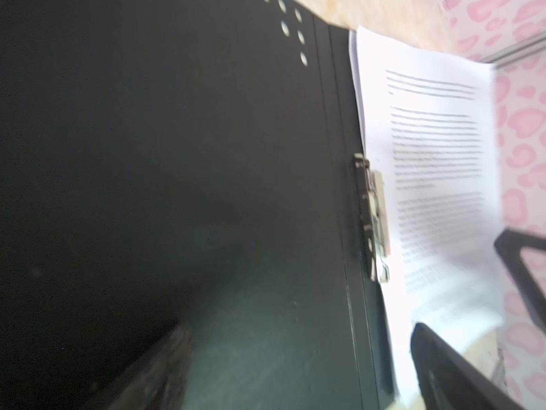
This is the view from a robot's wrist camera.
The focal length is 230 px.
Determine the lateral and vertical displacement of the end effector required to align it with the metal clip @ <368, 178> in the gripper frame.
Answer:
I'd say 0.060 metres right and 0.020 metres up.
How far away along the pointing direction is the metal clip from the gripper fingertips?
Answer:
That'd be 0.120 metres.
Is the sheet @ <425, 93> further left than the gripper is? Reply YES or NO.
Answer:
NO.
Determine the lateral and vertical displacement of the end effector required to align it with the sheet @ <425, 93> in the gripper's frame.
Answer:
Move the gripper 0.152 metres right and 0.077 metres up.
